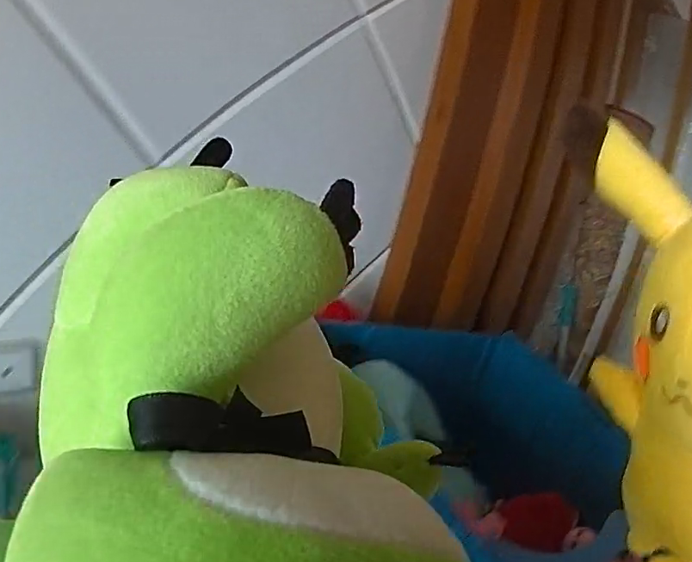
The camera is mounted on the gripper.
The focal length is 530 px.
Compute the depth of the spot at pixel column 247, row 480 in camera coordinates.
0.080 m.
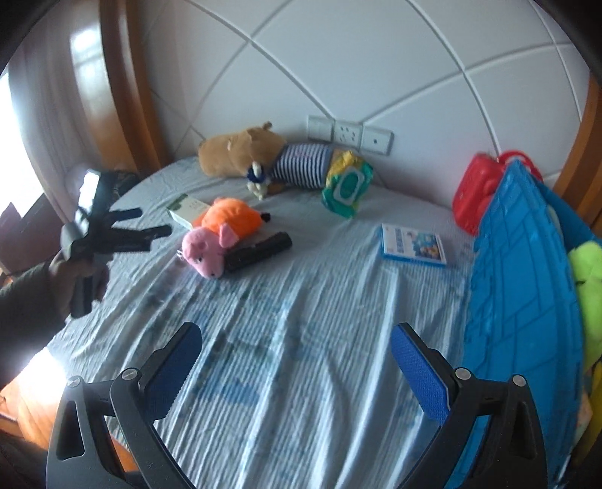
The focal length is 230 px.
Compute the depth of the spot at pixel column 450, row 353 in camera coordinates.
0.362 m.
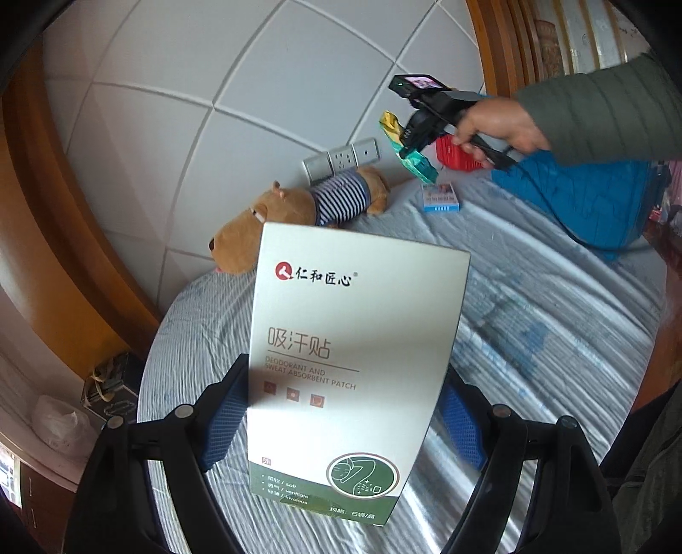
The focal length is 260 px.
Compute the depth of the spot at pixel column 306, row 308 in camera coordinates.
0.087 m.
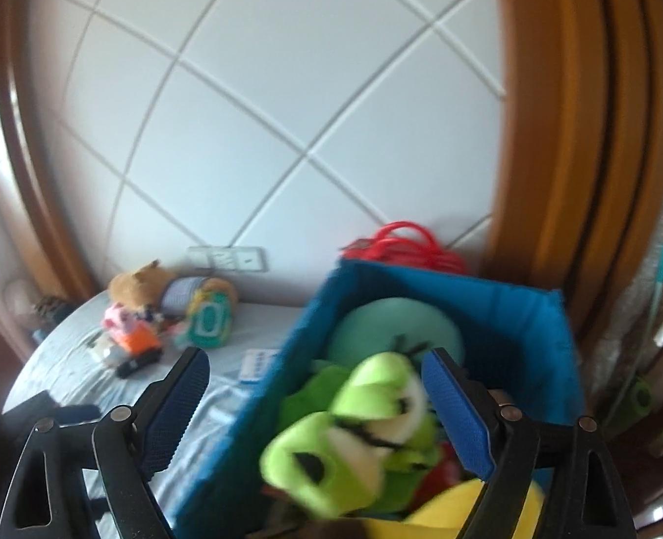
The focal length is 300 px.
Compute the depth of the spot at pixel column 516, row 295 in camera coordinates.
0.460 m.
